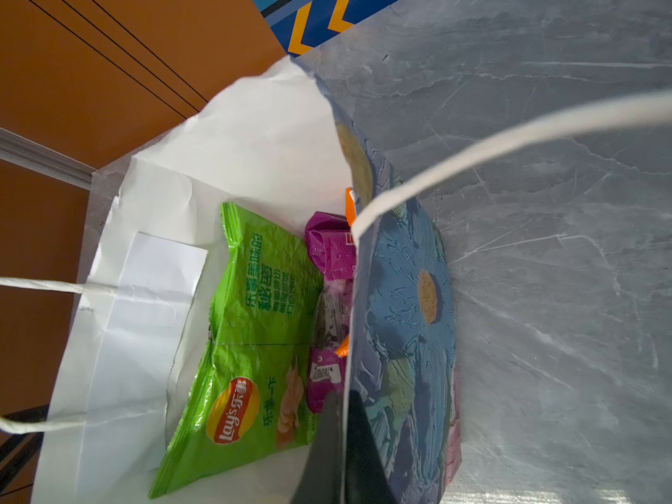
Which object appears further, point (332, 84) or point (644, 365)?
point (332, 84)

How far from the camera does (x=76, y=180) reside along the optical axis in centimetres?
71.6

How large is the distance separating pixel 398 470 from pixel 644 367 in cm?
28.3

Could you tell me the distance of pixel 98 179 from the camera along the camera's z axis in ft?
2.324

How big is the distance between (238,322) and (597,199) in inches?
14.02

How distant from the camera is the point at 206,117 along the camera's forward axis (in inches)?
5.84

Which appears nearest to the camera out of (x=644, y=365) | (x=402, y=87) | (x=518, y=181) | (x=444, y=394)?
(x=444, y=394)

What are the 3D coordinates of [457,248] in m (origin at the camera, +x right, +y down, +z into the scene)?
(0.143, -0.004, 0.329)

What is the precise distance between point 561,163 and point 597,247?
92 millimetres

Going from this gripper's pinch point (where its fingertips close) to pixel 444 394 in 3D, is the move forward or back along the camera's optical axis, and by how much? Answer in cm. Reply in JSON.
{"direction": "forward", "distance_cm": 5.4}

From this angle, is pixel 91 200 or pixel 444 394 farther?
pixel 91 200

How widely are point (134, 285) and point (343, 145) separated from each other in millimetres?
164

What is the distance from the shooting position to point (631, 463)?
0.776 feet

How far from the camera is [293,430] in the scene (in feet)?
0.697

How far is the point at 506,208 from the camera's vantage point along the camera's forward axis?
1.034 ft

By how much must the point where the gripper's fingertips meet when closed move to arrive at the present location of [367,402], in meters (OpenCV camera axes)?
(0.010, 0.001, 0.004)

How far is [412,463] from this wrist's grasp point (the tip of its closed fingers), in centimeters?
4.8

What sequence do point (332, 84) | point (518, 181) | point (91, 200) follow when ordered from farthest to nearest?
point (91, 200) → point (332, 84) → point (518, 181)

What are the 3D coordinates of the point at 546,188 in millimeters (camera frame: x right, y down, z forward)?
(231, -65, 303)

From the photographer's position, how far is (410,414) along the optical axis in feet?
0.384

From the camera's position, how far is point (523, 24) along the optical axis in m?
0.351

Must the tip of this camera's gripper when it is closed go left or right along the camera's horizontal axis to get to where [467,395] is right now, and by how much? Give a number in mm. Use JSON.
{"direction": "right", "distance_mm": 136}

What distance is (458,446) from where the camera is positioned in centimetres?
27.9

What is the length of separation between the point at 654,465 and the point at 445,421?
0.237m

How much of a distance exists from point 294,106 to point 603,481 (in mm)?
367

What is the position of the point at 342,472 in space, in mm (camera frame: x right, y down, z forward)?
(2, 49, 68)

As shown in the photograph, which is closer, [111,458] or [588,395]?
[111,458]
